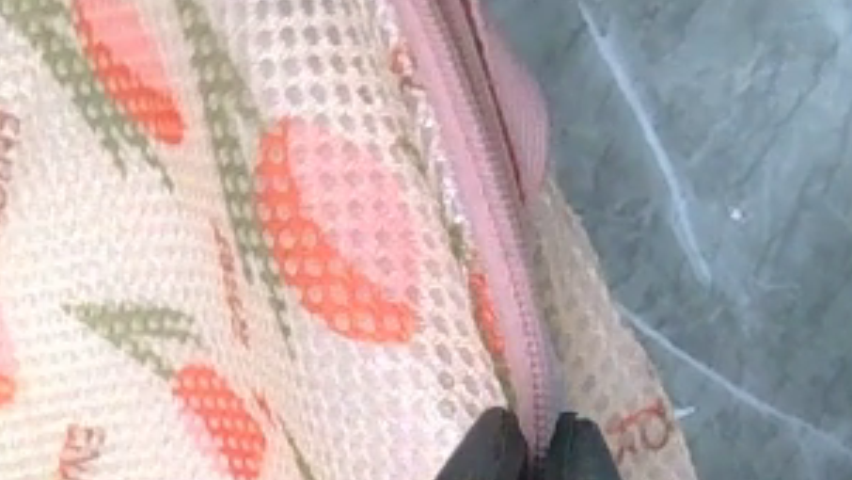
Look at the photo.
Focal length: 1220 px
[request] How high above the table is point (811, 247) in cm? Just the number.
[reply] 0.0
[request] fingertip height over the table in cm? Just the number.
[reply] 11.2
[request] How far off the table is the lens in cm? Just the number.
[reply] 25.8
